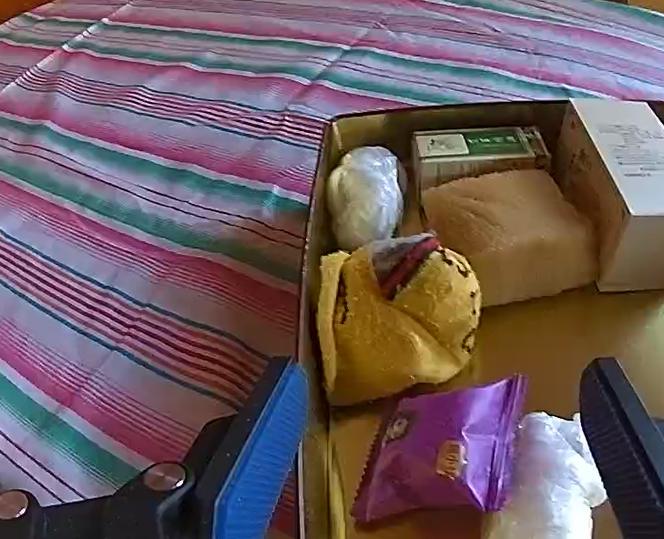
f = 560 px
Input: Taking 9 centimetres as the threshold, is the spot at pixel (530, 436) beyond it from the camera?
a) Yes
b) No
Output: a)
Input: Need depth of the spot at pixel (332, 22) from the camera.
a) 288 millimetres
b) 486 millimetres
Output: b)
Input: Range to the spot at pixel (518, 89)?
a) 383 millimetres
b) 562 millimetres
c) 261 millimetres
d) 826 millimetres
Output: a)
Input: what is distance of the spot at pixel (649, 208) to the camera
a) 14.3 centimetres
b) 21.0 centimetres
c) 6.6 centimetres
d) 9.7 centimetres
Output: b)
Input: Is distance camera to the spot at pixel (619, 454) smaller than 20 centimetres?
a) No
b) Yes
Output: b)
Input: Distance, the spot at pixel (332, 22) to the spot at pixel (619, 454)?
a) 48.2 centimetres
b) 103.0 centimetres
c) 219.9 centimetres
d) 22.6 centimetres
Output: a)
